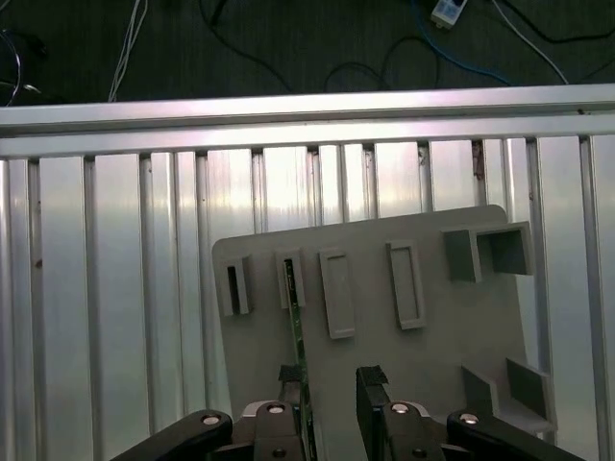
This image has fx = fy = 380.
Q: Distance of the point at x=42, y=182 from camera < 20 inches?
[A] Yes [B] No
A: [A] Yes
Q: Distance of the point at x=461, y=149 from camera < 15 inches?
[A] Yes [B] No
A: [A] Yes
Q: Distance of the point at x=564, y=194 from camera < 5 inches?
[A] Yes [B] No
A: [B] No
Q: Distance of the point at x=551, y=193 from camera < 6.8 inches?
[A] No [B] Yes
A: [A] No
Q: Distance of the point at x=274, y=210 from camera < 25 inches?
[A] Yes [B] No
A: [A] Yes
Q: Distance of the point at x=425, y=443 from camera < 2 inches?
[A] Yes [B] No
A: [B] No
